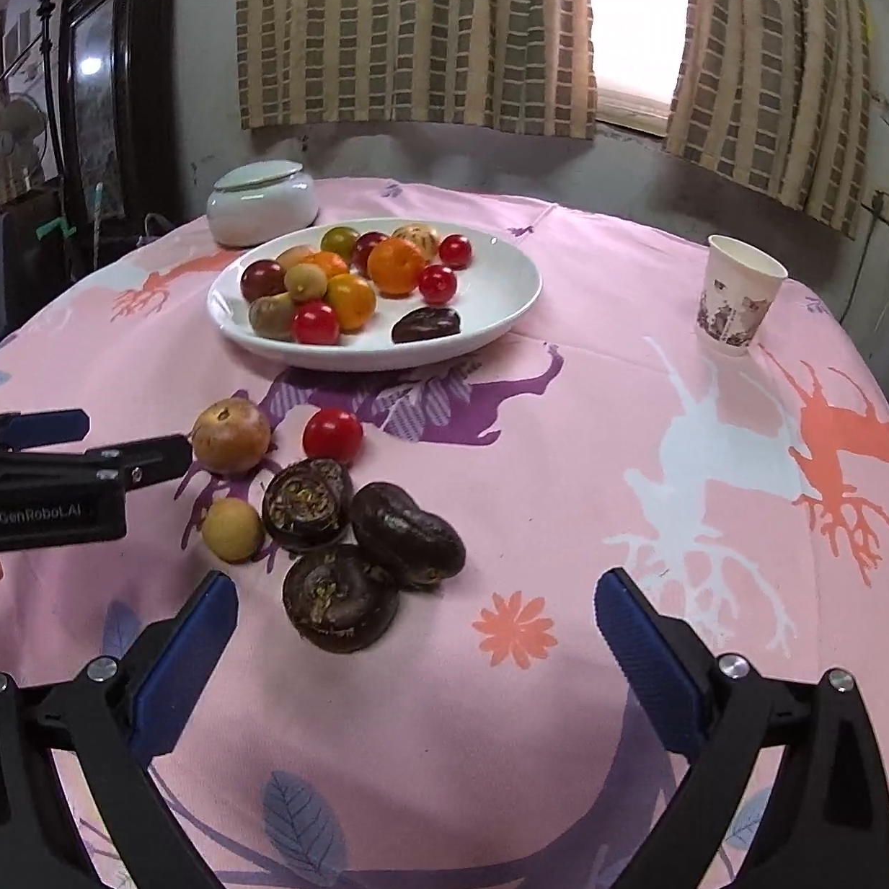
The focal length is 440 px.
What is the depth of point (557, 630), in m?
0.158
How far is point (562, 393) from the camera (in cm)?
25.8
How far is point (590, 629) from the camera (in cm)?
15.7
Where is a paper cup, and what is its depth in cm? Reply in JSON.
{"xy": [742, 280], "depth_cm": 24.5}
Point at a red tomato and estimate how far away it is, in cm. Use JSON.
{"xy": [334, 432], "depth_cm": 20.3}
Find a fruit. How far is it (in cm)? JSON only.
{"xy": [230, 436], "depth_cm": 19.8}
